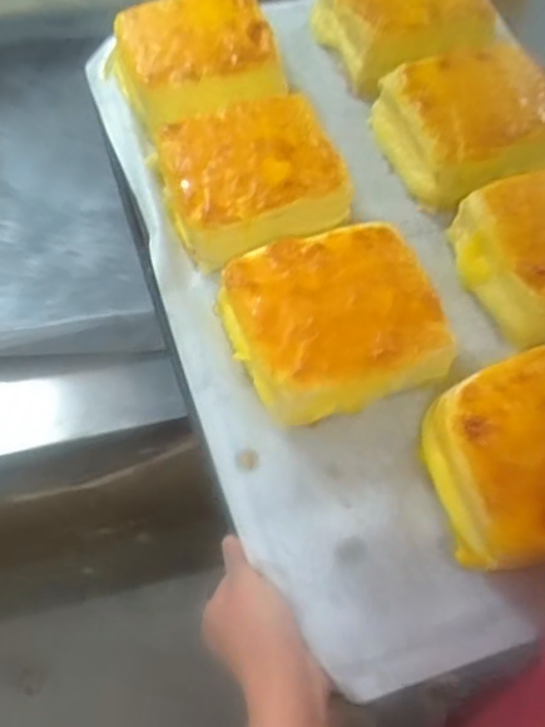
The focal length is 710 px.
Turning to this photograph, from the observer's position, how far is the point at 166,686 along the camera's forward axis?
1134 mm

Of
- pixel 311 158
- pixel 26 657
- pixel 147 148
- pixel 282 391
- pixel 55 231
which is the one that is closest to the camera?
pixel 282 391

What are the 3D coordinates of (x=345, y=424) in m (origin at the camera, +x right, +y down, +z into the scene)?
(0.047, 0.041, 0.484)

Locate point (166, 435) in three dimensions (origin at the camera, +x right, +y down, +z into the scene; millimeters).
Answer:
(-117, 78, 767)

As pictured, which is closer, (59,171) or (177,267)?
(177,267)

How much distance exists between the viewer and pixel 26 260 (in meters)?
0.793

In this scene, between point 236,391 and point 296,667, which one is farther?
point 236,391

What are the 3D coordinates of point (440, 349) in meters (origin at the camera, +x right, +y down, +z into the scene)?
(0.106, -0.009, 0.465)

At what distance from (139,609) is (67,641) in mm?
134

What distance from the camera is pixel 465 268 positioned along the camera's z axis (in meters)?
0.533

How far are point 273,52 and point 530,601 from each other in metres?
0.437

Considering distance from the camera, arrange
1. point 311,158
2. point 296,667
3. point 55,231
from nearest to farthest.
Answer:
point 296,667, point 311,158, point 55,231

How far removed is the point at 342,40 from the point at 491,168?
183mm

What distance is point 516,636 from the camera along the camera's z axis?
0.440 metres

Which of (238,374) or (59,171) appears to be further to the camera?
(59,171)

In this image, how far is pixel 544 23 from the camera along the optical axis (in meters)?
0.992

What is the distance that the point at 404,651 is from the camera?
0.430 meters

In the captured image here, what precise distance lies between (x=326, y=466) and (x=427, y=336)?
0.349 feet

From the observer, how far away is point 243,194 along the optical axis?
0.503 meters

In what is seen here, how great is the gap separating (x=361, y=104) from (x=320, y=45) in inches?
3.11

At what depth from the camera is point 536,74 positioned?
55.9 cm

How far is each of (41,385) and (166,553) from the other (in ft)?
1.479

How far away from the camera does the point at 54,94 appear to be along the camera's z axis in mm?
934
